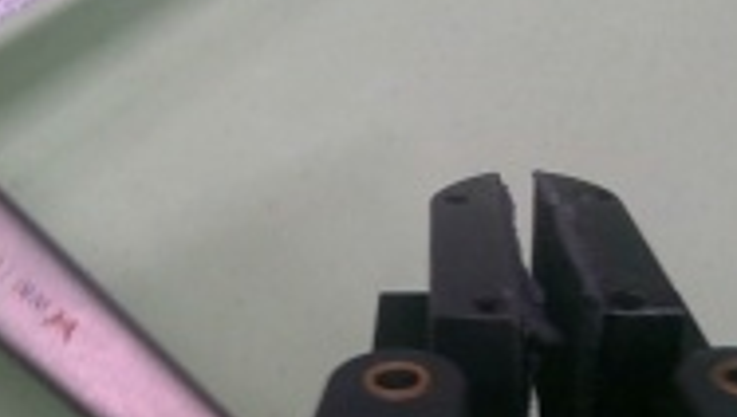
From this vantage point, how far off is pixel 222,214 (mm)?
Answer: Somewhere near 125 mm.
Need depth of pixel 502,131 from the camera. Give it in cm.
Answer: Close to 14.8 cm.
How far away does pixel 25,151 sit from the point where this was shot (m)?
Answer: 0.120 m from the camera.
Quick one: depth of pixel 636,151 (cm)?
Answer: 15.5 cm from the camera.
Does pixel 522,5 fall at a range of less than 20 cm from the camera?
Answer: Yes.
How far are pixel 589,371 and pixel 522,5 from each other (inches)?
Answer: Straight line: 4.0 in.
